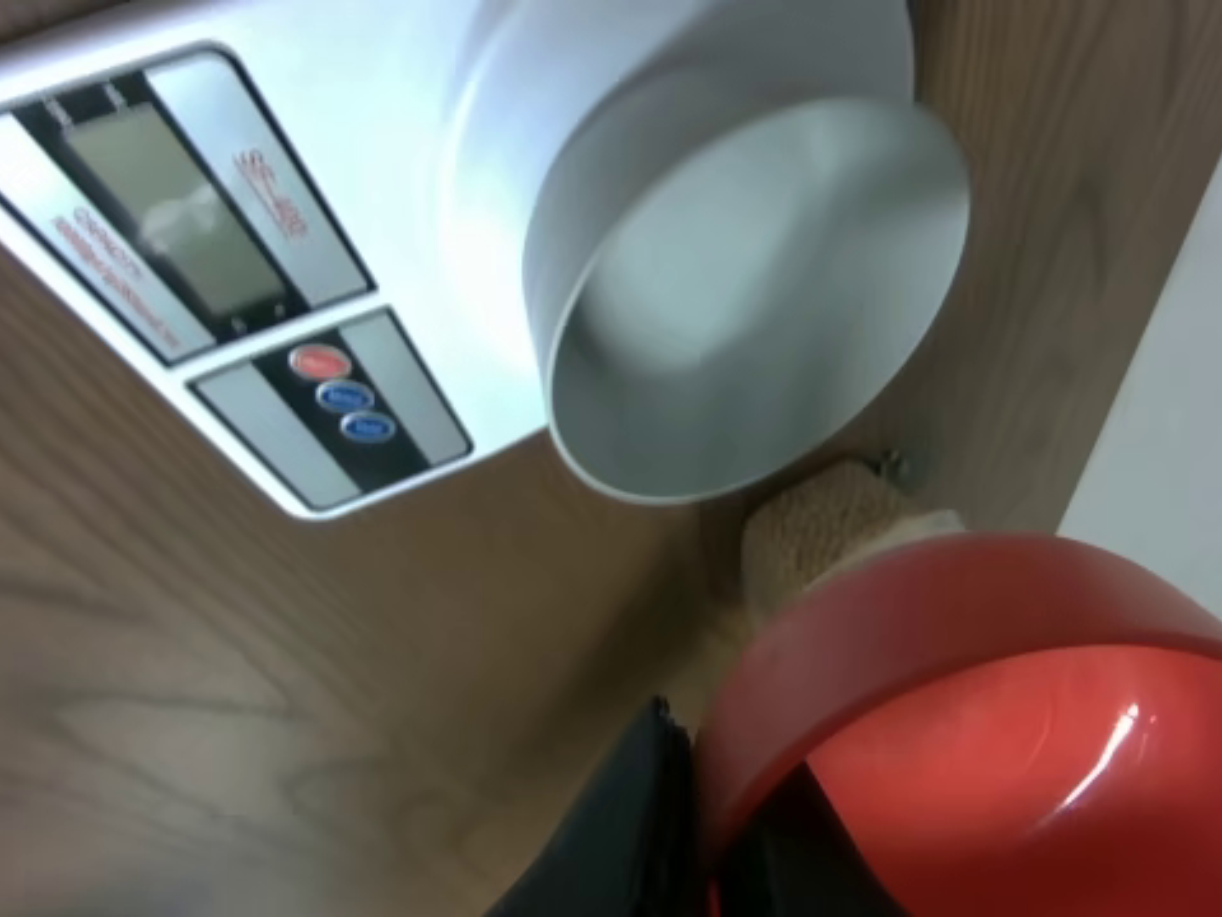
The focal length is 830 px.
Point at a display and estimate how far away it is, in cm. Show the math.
Position in the image: (126, 143)
Opposite edges: (107, 119), (243, 306)
Size in pixels = √((243 - 107)² + (306 - 119)²) = 231 px
Physical size ≈ 4.9 cm
Distance from the camera = focal length · physical size / size in pixels = 830 · 4.9 / 231 = 17.6 cm
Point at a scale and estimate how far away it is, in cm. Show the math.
Position in the image: (436, 227)
Opposite edges: (21, 259), (958, 259)
Size in pixels = 958 - 21 = 937 px
Physical size ≈ 21.7 cm
Distance from the camera = focal length · physical size / size in pixels = 830 · 21.7 / 937 = 19.2 cm
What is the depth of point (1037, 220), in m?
0.38
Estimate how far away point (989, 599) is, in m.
0.08
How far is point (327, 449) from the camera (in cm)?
24.8
